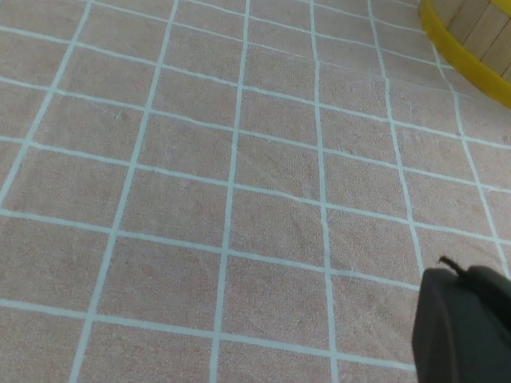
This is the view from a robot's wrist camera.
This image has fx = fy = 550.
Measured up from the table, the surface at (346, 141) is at 0 millimetres.
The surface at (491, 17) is 46 millimetres above the table.
